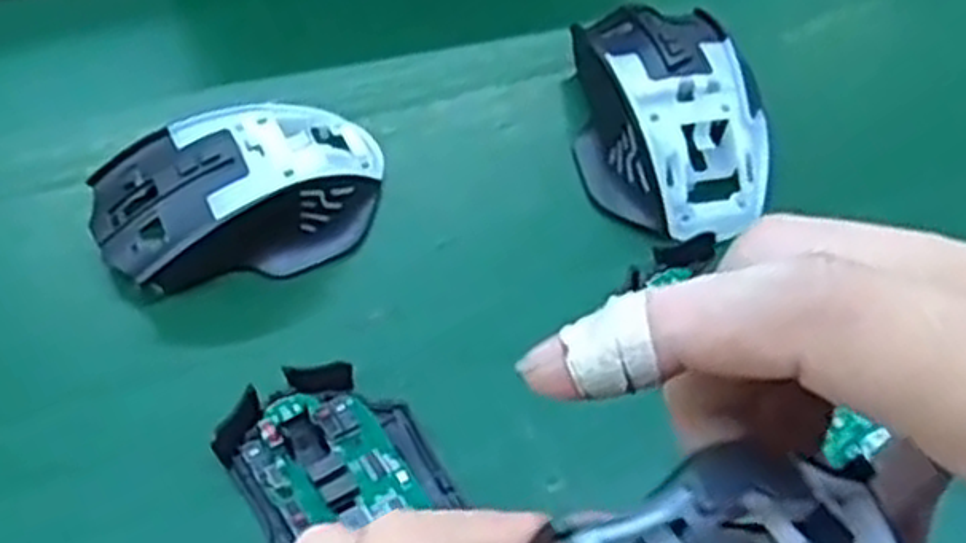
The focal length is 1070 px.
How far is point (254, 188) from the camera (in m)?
0.399
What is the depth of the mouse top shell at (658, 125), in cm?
43.2
